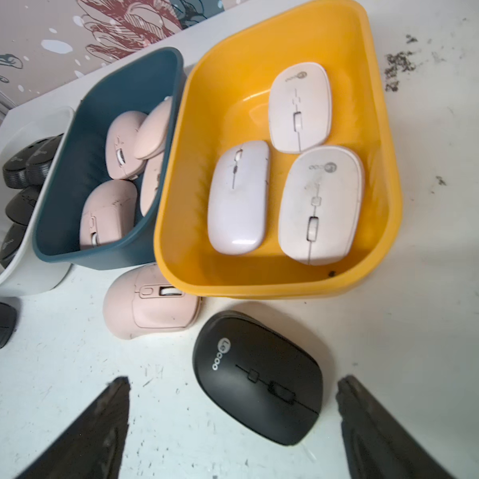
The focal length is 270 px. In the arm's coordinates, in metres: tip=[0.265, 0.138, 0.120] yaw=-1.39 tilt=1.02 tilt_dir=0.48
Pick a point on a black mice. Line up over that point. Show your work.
Black mice: at (258, 376)
Where the gripper would land: (296, 390)
Offset right in the picture ≈ -0.022 m
Offset up in the picture ≈ 0.007 m
Picture right, in the arm's axes = (cos(yaw), sin(yaw)) = (cos(-1.39), sin(-1.39)) = (0.180, -0.984)
Picture up, in the arm's axes = (-sin(yaw), cos(yaw)) = (0.984, 0.180)
Move = offset right × picture right + offset up × picture up = -0.022 × (0.180, -0.984) + 0.007 × (0.984, 0.180) = (0.003, 0.023) m
Target = tip + move = (0.265, 0.138) + (0.003, 0.023) = (0.268, 0.161) m
Distance to move = √(0.003² + 0.023²) = 0.023 m
Lined up to begin with (within 0.02 m)? 0.023 ≥ 0.02, so no
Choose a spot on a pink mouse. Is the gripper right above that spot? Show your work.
Pink mouse: at (147, 306)
Where the gripper would land: (296, 390)
Offset right in the picture ≈ -0.114 m
Offset up in the picture ≈ 0.055 m
Picture right, in the arm's axes = (cos(yaw), sin(yaw)) = (cos(-1.39), sin(-1.39)) = (0.180, -0.984)
Picture up, in the arm's axes = (-sin(yaw), cos(yaw)) = (0.984, 0.180)
Move = offset right × picture right + offset up × picture up = -0.114 × (0.180, -0.984) + 0.055 × (0.984, 0.180) = (0.034, 0.122) m
Target = tip + move = (0.265, 0.138) + (0.034, 0.122) = (0.299, 0.260) m
Distance to move = √(0.034² + 0.122²) = 0.127 m
Lined up (within 0.02 m)? 0.127 ≥ 0.02, so no
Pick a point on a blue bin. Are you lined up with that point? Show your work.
Blue bin: at (152, 78)
Where the gripper would land: (296, 390)
Offset right in the picture ≈ -0.146 m
Offset up in the picture ≈ 0.330 m
Picture right, in the arm's axes = (cos(yaw), sin(yaw)) = (cos(-1.39), sin(-1.39)) = (0.180, -0.984)
Picture up, in the arm's axes = (-sin(yaw), cos(yaw)) = (0.984, 0.180)
Move = offset right × picture right + offset up × picture up = -0.146 × (0.180, -0.984) + 0.330 × (0.984, 0.180) = (0.298, 0.203) m
Target = tip + move = (0.265, 0.138) + (0.298, 0.203) = (0.563, 0.341) m
Distance to move = √(0.298² + 0.203²) = 0.361 m
Lined up (within 0.02 m)? 0.361 ≥ 0.02, so no
